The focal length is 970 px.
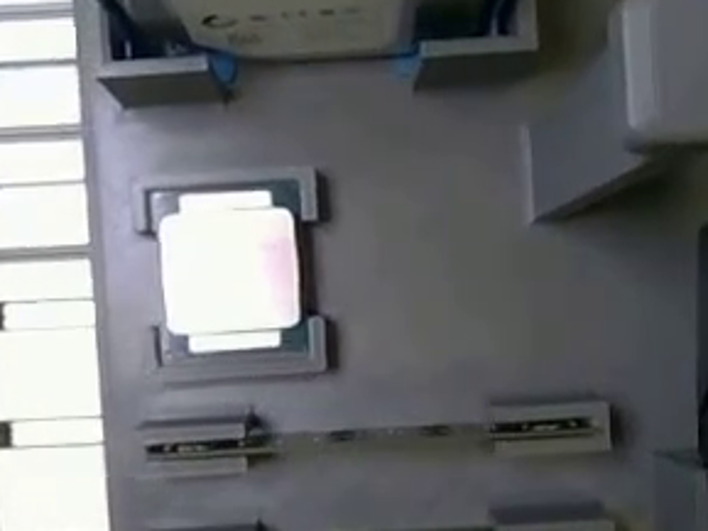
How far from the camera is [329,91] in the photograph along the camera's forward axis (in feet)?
1.042

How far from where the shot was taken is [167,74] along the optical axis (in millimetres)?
283

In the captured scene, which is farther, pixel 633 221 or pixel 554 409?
pixel 633 221

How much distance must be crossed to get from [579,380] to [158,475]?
0.462 ft

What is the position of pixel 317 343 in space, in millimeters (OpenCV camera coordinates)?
(-12, 25, 302)

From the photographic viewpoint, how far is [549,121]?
11.36 inches

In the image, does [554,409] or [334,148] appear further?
[334,148]

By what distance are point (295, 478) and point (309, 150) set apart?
0.107m

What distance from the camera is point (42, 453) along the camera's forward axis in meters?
0.317

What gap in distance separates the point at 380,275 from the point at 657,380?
0.096 m

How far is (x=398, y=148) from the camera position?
317 mm

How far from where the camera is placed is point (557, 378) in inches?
12.31

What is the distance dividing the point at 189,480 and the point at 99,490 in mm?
32

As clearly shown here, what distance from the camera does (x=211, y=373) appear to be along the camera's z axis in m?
0.301

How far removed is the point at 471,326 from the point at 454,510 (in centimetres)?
6.0

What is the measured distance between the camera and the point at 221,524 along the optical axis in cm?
30.9

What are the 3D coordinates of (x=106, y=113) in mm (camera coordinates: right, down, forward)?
(-80, -49, 317)

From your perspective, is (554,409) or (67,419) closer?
(554,409)

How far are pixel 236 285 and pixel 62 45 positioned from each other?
0.103 metres

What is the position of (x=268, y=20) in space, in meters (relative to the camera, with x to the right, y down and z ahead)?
(-0.024, -0.067, 0.276)

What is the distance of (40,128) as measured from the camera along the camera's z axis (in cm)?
32.4
